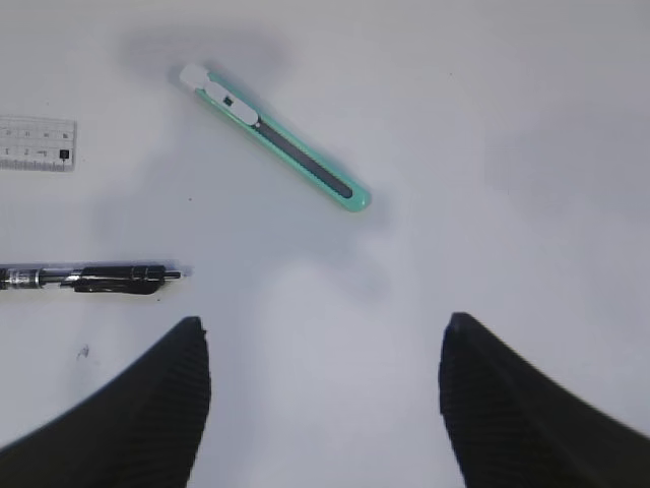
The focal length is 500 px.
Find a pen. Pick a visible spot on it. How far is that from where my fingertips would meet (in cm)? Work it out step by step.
Where the fingertips would meet: at (322, 329), depth ~ 12.1 cm
Pen: at (136, 280), depth ~ 27.4 cm
Forward = object depth - fingertip depth = 27.4 - 12.1 = 15.3 cm
Right of the fingertips ~ -10.3 cm
Down from the fingertips ~ 0.5 cm
Straight-line distance = sqrt(forward**2 + right**2 + down**2) = sqrt(15.3**2 + (-10.3)**2 + 0.5**2) = 18.5 cm
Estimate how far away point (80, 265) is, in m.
0.284
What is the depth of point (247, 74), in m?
0.295
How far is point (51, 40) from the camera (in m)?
0.292
